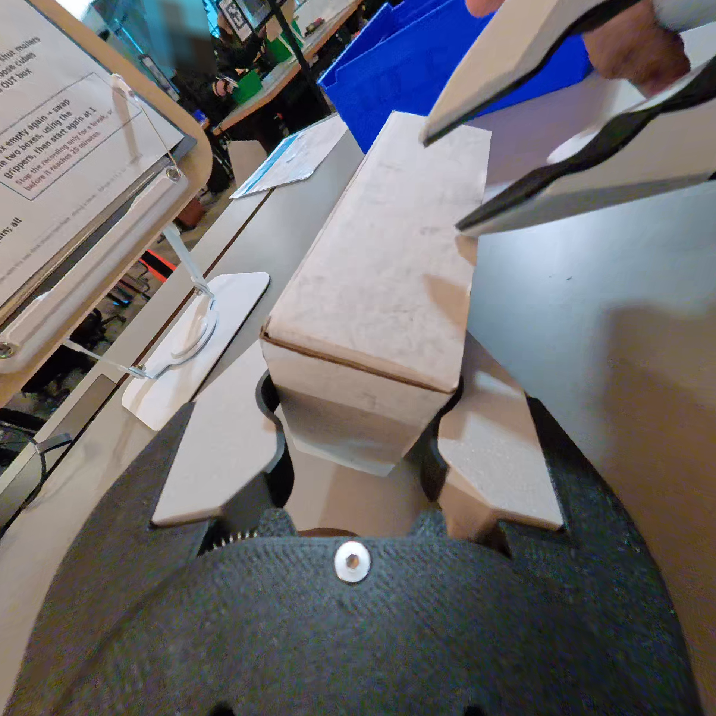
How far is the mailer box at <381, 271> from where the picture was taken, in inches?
Looks like 3.5in.
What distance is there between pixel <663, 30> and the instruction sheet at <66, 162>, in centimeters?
~36.8cm
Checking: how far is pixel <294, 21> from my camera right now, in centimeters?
Depth: 208.9cm.
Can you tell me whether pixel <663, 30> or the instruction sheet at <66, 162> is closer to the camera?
Pixel <663, 30>.
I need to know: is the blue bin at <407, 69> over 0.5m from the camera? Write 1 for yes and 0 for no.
0
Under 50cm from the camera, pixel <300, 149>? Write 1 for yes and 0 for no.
0
